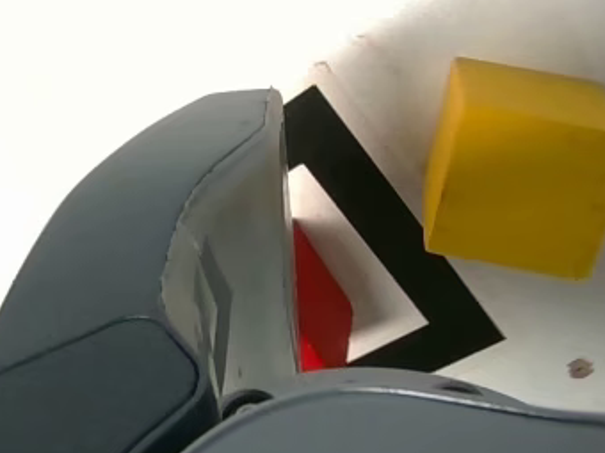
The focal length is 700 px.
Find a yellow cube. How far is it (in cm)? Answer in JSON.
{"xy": [534, 151], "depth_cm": 16.0}
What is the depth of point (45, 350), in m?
0.073
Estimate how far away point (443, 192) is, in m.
0.167
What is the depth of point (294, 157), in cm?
21.4
